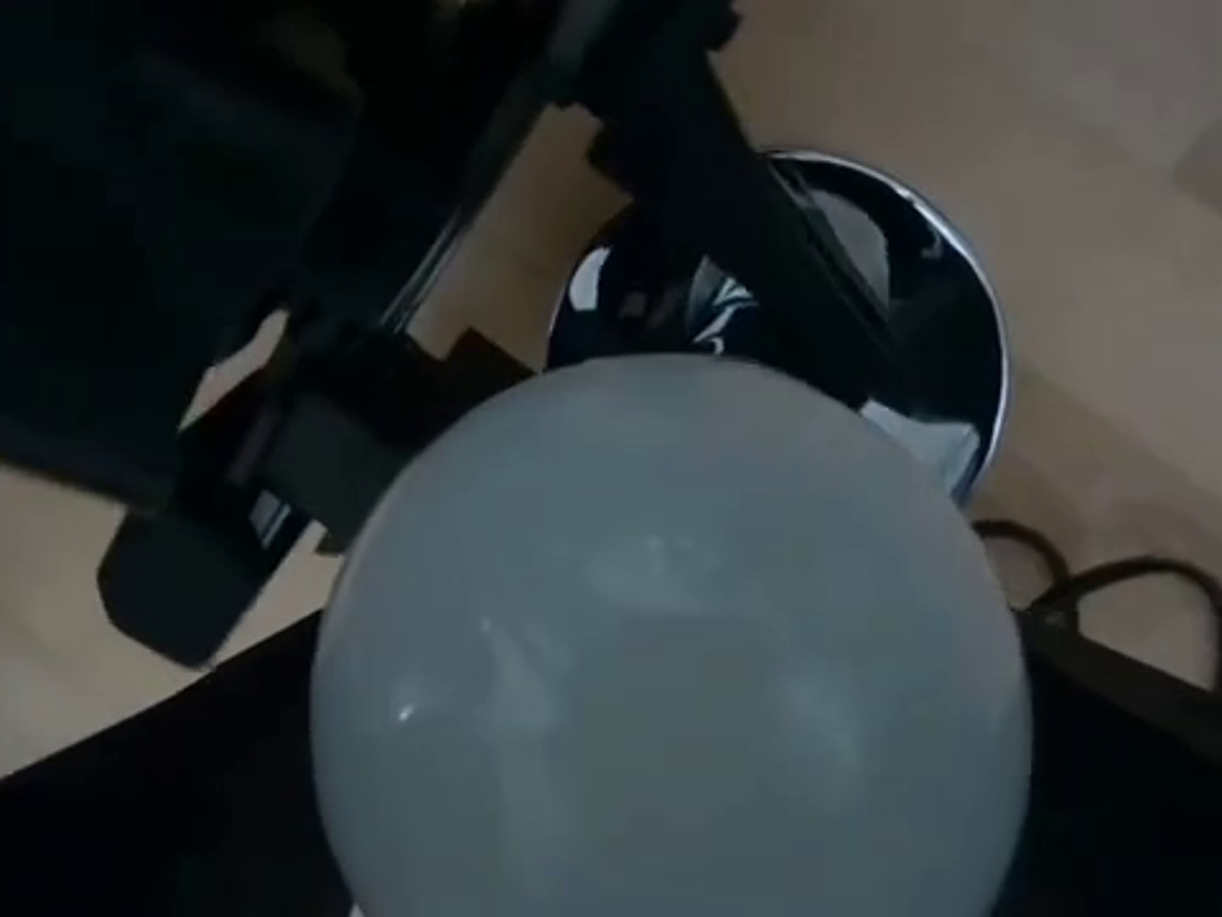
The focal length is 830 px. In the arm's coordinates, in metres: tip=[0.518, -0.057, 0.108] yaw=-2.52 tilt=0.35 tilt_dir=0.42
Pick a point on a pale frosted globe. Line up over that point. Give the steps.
Pale frosted globe: pixel (675, 648)
Spot straight below the gripper: (665, 609)
Gap right in the picture ≈ 0.011 m
Gap up in the picture ≈ 0.018 m (as if seen from straight overhead; perspective puts the point's pixel below the landing spot)
Picture right, in the arm's axes = (cos(yaw), sin(yaw)) = (cos(-2.52), sin(-2.52)) = (-0.813, -0.582)
Picture up, in the arm's axes = (-sin(yaw), cos(yaw)) = (0.582, -0.813)
Move = gap right × picture right + gap up × picture up = 0.011 × (-0.813, -0.582) + 0.018 × (0.582, -0.813) = (0.002, -0.021) m
Goal = tip + move = (0.518, -0.057) + (0.002, -0.021) = (0.520, -0.078) m
Length of the move = √(0.002² + (-0.021)²) = 0.021 m
Lined up before the move (within 0.02 m)? 0.021 ≥ 0.02, so no
